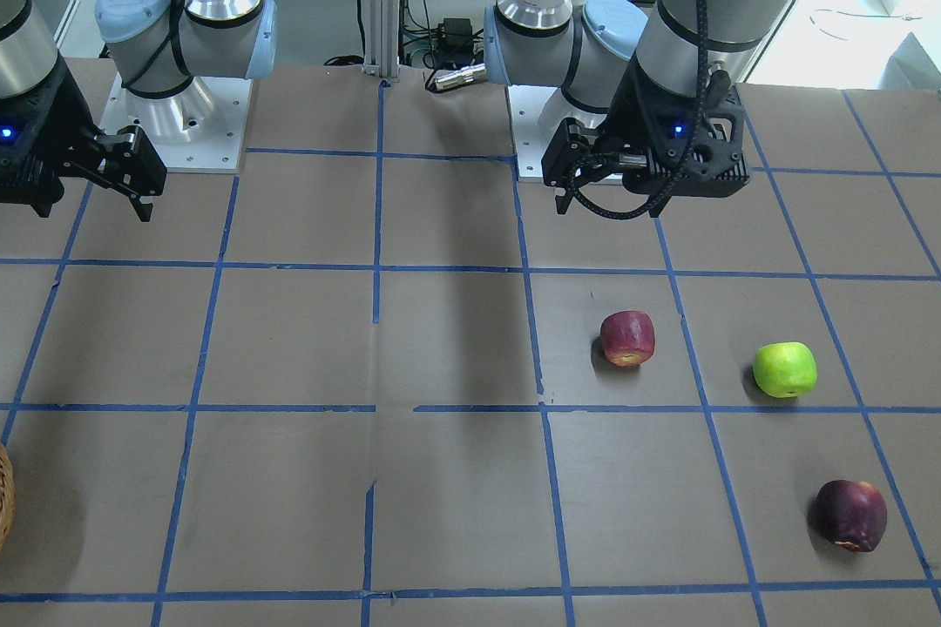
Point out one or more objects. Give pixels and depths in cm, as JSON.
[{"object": "green apple", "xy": [781, 369], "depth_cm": 84.0}, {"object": "silver cylindrical connector", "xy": [469, 74], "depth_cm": 117.2}, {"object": "black power adapter", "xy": [454, 49], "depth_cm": 222.4}, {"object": "dark red apple", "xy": [852, 515], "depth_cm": 74.6}, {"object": "aluminium frame post", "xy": [380, 52], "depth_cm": 114.9}]
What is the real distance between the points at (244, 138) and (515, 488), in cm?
76.1
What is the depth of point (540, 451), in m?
0.831
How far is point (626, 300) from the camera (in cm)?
96.1
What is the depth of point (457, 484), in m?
0.806
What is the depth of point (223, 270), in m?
0.953
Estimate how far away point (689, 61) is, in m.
0.403
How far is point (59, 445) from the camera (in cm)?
80.4
